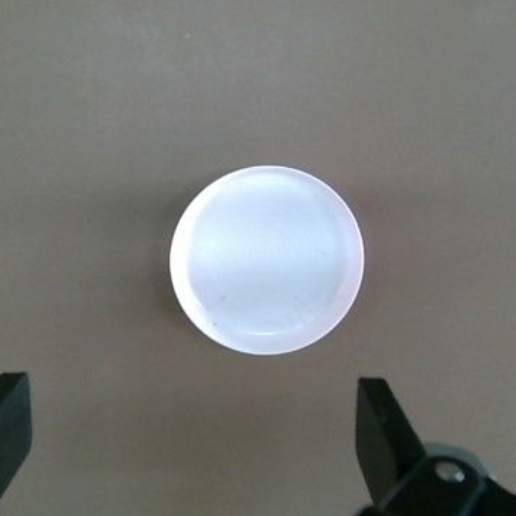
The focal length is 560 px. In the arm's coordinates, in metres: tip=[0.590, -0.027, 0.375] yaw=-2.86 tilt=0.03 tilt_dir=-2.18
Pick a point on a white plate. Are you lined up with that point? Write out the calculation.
White plate: at (268, 258)
Going straight down, the gripper lands at: (212, 211)
Error right in the picture ≈ 0.053 m
Error up in the picture ≈ -0.048 m
Picture right, in the arm's axes = (cos(yaw), sin(yaw)) = (cos(-2.86), sin(-2.86)) = (-0.961, -0.278)
Picture up, in the arm's axes = (-sin(yaw), cos(yaw)) = (0.278, -0.961)
Move = error right · picture right + error up · picture up = 0.053 · (-0.961, -0.278) + (-0.048) · (0.278, -0.961) = (-0.064, 0.031) m
Goal = tip + move = (0.590, -0.027) + (-0.064, 0.031) = (0.526, 0.004) m
Distance to move = √((-0.064)² + 0.031²) = 0.071 m
Lined up (within 0.02 m)? 0.071 ≥ 0.02, so no
